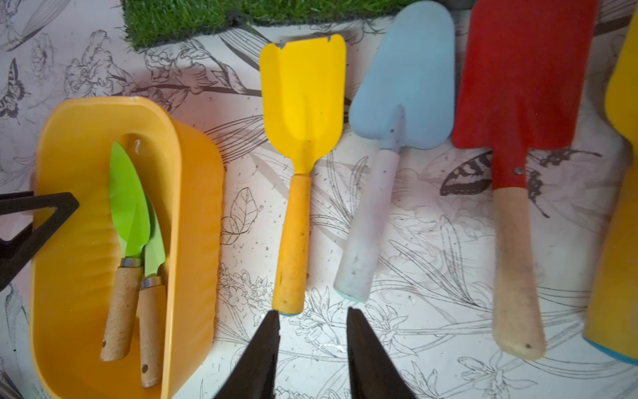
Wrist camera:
Q: The distance from the gripper fingertips to the yellow shovel @ x=304, y=68 is what (centimetres)? A rough figure will do. Return JSON.
A: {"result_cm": 17}
Q: The distance from the gripper fingertips to the shallow yellow plastic storage box @ x=176, y=157 is what (centimetres)? A rough figure will do. Return JSON.
A: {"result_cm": 14}
